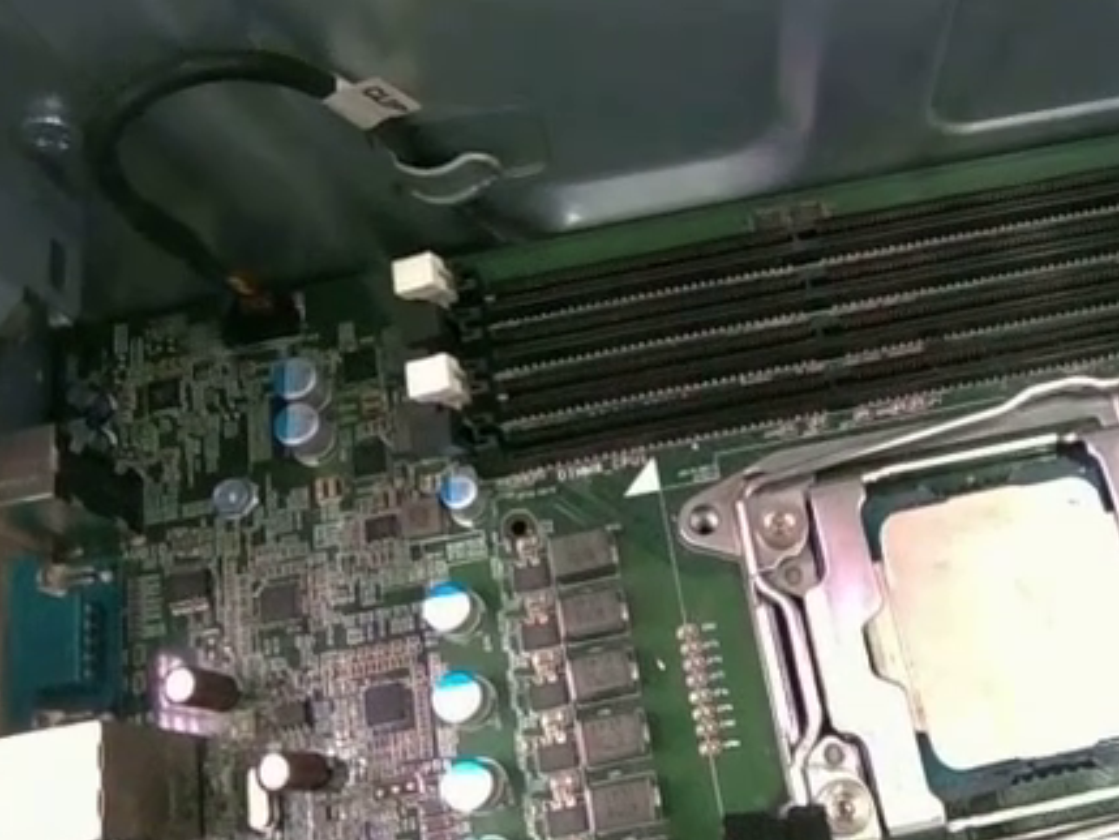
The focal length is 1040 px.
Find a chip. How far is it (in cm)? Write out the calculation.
Location: (593, 614)
Endpoints: (558, 620), (625, 606)
Size in the image = √((625 − 558)² + (620 − 606)²) = 68 px
Actual size ≈ 1.1 cm
Depth = focal length × actual size ÷ size in the image = 1040 × 1.1 ÷ 68 = 16.8 cm
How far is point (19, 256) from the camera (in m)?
0.146
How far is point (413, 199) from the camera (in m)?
0.186
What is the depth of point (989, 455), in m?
0.180
